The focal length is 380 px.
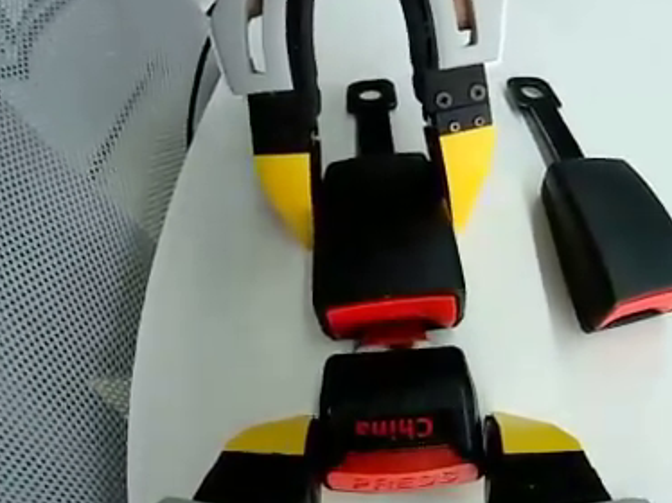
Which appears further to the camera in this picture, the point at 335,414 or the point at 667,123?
the point at 667,123

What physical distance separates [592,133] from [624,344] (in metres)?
0.121

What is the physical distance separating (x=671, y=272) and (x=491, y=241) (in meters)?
0.077

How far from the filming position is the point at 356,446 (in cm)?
10.3

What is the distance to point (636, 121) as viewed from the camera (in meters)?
0.173

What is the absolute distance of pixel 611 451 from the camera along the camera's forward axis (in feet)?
0.323

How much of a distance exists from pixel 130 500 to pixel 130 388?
0.053 meters

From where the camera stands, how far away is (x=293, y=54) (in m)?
0.110

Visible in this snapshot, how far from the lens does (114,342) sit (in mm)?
158

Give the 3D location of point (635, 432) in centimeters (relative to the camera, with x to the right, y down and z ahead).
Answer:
(11.1, 6.9, 9.9)

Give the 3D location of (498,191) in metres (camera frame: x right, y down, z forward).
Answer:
(0.074, -0.028, 0.162)

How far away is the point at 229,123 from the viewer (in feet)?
0.721

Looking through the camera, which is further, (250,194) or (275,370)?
(250,194)

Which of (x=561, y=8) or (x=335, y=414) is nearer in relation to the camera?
(x=335, y=414)

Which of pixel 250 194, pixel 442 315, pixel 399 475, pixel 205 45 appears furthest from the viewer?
pixel 205 45

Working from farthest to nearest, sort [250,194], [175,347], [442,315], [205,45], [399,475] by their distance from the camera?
[205,45] → [250,194] → [175,347] → [442,315] → [399,475]

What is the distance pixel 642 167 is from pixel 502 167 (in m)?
0.087

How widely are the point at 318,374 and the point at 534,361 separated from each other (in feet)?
0.264

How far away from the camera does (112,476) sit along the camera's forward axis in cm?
12.8

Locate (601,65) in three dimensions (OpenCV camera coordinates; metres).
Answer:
(0.186, -0.139, 0.203)

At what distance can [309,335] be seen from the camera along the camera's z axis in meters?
0.144

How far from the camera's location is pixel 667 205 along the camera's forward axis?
0.142 m

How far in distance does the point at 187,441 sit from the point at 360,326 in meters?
0.084
